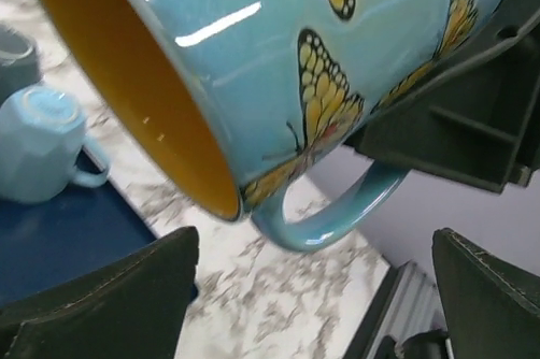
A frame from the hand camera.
Input: If this image were projected onto a see-through screen, is the mug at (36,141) on the right or left for viewers on the projector's side?
Output: left
Input: With x counting up from the image's left edge, would assigning the teal handle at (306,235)'s x to the mug by mistake give an x that is too large or too small?
Output: too large
Input: Scrolling through this picture from its lower end, which of the mug or the teal handle do you come across first?
Output: the teal handle
Input: If they were exactly equal in size, which would fill less of the frame: the teal handle or the mug?
Output: the mug
